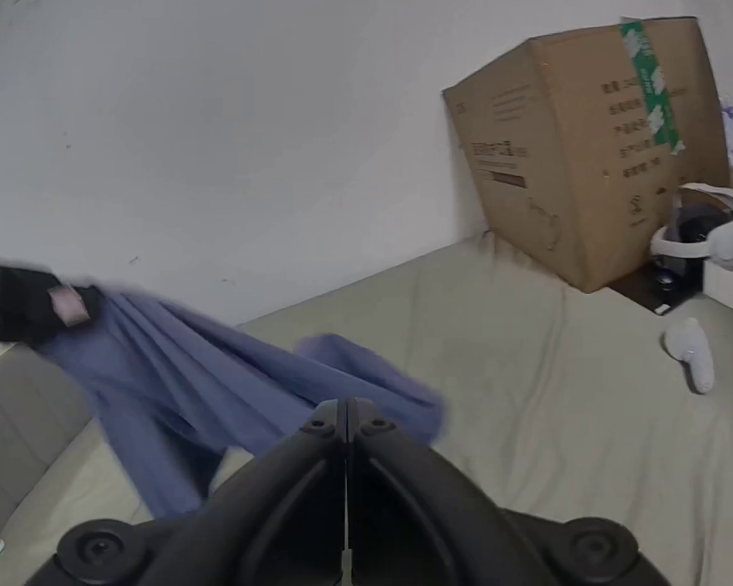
1. What's the depth to the point at 202,48? Report lengths in cm.
Roughly 90.8 centimetres
2. Nearer to camera: the point at 543,176, or the point at 220,332?
The point at 220,332
3. how far the point at 553,508 from the point at 220,332
Report lengths in cm.
Roughly 38.7 centimetres
4. Please estimate how far the point at 202,48 lies from the point at 543,176. Report lengths in cm.
Roughly 111.1 centimetres
5. When you look at this photo, can you tell me which of the two, the point at 553,508 or the point at 370,42, is positioned farther away from the camera that took it?
The point at 370,42
6. The point at 634,256: more than 140 centimetres from the lens or not?
No
7. For this image, determine the depth of the point at 344,232. Report lengths in cm.
Roughly 117.7 centimetres
8. Any idea how far the point at 370,42 is from the point at 344,232? Report lengths in cm.
Roughly 64.6 centimetres
